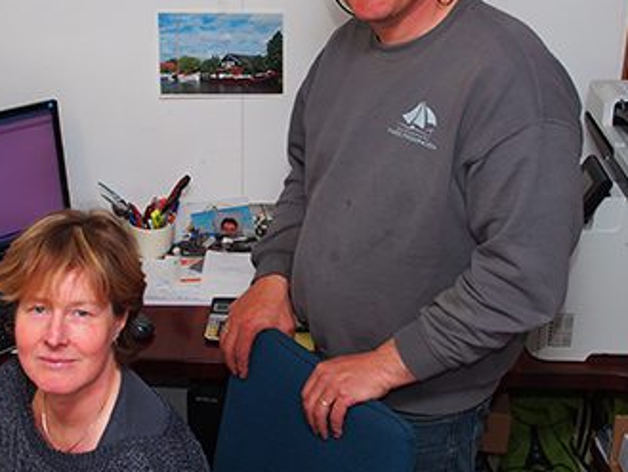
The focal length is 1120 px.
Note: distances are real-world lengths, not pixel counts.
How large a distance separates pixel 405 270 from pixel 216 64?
1.05 meters

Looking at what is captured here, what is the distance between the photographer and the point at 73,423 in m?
1.65

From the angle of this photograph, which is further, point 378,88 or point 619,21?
point 619,21

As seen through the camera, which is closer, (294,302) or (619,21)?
(294,302)

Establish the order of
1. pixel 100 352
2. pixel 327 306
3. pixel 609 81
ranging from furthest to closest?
pixel 609 81, pixel 327 306, pixel 100 352

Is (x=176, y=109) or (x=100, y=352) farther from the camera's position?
(x=176, y=109)

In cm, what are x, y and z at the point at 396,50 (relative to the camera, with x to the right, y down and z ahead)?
(14, -31, 186)

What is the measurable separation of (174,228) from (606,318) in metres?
1.04

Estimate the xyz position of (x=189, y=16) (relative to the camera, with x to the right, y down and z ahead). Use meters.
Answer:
(-0.30, -0.52, 2.65)

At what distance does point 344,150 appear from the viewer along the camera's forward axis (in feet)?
6.20

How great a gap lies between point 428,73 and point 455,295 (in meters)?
0.36

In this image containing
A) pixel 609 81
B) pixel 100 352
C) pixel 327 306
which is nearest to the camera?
pixel 100 352

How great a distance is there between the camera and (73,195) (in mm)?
2852

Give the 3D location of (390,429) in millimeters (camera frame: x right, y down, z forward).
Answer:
(107, 270, 1595)

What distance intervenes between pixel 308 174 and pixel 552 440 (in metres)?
1.19

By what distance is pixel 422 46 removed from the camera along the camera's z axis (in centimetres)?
183

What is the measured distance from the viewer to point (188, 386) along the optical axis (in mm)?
2805

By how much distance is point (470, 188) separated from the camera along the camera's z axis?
1.76 m

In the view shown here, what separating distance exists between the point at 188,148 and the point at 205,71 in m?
0.21

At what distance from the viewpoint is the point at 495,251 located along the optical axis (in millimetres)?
1714

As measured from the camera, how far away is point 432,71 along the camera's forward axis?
1796 mm

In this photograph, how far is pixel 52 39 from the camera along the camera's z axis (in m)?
2.68

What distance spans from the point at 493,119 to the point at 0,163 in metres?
1.23
